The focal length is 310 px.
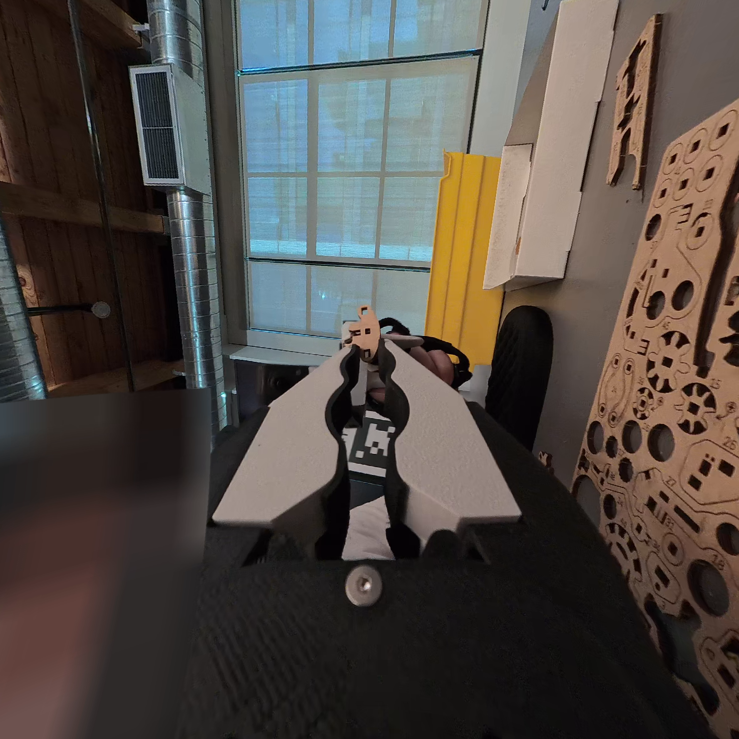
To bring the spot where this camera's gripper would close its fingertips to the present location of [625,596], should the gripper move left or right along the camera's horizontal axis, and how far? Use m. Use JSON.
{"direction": "right", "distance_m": 0.045}

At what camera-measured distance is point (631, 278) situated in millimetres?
140

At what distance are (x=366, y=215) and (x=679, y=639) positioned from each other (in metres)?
3.042

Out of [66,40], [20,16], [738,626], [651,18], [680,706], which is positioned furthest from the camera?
[66,40]

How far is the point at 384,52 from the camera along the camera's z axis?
7.874 ft

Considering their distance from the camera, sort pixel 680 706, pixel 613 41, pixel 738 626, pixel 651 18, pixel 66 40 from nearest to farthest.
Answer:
1. pixel 680 706
2. pixel 738 626
3. pixel 651 18
4. pixel 613 41
5. pixel 66 40

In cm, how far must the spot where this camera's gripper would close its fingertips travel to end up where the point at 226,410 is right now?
319.1

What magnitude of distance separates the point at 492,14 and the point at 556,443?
3.231 metres

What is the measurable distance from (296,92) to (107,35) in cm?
127.6

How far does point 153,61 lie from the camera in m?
2.066

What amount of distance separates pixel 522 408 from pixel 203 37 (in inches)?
152.63

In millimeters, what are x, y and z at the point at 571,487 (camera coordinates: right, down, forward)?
(116, 68, 178)

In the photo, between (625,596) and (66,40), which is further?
(66,40)

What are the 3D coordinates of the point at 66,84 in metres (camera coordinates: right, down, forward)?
(-2.012, -1.887, 2.056)

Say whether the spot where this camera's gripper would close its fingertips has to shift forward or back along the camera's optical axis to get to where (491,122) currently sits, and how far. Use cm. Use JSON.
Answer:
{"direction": "forward", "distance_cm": 214.3}

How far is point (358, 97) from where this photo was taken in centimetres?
252.4

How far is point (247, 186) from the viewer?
294.7cm

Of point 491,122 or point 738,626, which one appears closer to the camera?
point 738,626

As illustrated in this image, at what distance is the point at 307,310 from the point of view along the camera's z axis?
10.355 feet

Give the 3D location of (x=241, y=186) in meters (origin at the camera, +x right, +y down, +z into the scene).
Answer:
(-1.205, -1.721, 2.909)

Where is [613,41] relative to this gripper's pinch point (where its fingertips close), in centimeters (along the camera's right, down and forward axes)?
(15.2, -18.9, 3.8)

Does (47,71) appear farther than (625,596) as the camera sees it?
Yes

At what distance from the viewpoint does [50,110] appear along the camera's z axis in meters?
1.989

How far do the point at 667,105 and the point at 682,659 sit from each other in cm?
20.8

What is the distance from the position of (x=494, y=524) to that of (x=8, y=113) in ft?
10.296

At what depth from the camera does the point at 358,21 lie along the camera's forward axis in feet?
7.835

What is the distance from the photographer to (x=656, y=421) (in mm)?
113
